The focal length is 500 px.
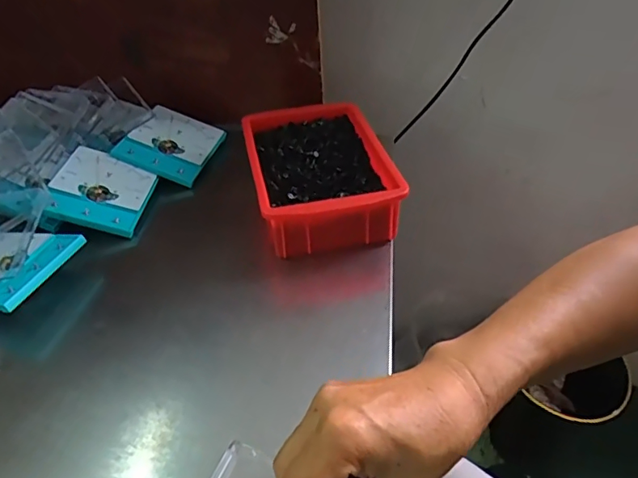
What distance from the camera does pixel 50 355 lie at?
40.0cm

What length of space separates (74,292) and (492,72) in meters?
0.60

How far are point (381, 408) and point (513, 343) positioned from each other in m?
0.09

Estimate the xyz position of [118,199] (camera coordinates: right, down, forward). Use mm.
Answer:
(-211, -41, 526)

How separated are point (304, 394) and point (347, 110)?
0.34 m

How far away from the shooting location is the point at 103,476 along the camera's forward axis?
1.055ft

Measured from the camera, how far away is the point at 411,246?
93.0cm

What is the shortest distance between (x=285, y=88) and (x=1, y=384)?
1.442 feet

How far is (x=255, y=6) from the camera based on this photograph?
55.7 cm

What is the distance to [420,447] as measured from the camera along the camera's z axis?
0.25m

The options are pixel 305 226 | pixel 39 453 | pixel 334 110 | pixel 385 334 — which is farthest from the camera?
pixel 334 110

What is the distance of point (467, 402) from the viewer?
0.26 m

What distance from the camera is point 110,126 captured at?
0.62 metres

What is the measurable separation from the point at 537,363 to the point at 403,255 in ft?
2.15

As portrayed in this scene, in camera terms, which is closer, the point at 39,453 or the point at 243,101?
the point at 39,453

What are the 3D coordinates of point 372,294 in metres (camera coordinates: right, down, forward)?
(0.048, 0.049, 0.447)

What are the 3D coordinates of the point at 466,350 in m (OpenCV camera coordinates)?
(0.084, 0.063, 0.286)

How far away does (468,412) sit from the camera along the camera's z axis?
0.850ft

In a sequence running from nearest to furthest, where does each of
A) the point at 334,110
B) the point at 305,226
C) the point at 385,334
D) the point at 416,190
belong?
the point at 385,334
the point at 305,226
the point at 334,110
the point at 416,190

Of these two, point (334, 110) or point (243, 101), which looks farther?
point (243, 101)

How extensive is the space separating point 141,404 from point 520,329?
0.26 meters

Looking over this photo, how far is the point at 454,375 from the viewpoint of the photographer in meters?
0.27

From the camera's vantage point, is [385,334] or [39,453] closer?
[39,453]
